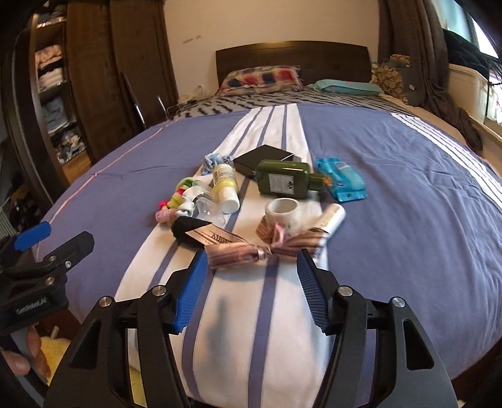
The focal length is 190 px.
So how far is the green bottle at x=278, y=177 from the dark headboard at x=321, y=60? Tell me briefly. Estimated: 1760 mm.
So how far is the small yellow bottle at x=225, y=189 from the black box at x=246, y=163? Tell me briefly. Estimated: 73 mm.
Judging by the image, how wide do you think the small yellow bottle at x=225, y=189 is? Tell me briefly. Best guess: 32 mm.
